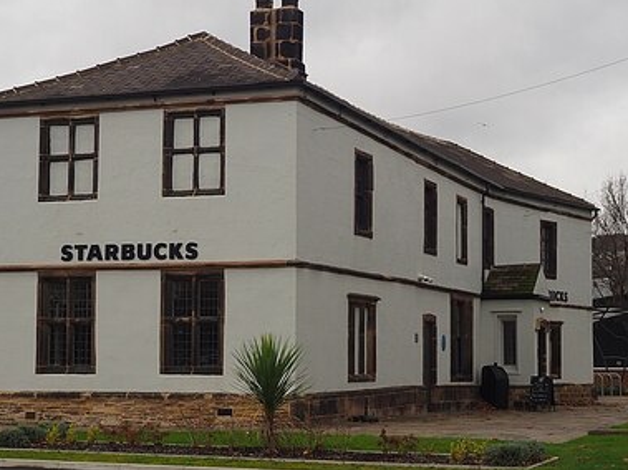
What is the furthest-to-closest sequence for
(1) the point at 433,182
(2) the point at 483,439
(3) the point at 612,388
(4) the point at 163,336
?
(3) the point at 612,388
(1) the point at 433,182
(4) the point at 163,336
(2) the point at 483,439

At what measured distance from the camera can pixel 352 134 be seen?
31755 mm

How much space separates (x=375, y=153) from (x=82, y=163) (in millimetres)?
7669

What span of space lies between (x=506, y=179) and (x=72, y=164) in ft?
66.3

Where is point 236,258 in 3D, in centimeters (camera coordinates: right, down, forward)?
(-171, 53, 2858)

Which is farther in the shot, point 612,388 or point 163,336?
point 612,388

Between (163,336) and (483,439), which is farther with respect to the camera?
(163,336)

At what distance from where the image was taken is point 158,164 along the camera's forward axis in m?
29.3

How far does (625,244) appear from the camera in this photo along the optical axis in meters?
70.9

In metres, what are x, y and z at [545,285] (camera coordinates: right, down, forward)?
(7.88, 1.72, 44.15)

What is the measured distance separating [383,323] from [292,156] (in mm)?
6746

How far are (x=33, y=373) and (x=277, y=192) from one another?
7.12 metres

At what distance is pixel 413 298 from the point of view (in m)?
35.6

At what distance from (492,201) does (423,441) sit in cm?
2042

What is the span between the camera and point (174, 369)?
28791mm

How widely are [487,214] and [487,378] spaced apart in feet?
18.7

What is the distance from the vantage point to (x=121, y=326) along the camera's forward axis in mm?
29284

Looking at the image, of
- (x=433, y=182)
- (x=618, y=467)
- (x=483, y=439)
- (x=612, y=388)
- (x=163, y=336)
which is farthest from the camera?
(x=612, y=388)

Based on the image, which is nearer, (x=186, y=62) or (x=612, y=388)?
(x=186, y=62)

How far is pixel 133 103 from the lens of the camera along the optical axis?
29.6 meters

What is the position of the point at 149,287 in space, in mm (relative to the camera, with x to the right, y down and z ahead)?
(-3679, 1170, 29140)

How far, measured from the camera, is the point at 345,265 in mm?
31115

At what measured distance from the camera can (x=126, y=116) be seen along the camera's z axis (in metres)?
29.7
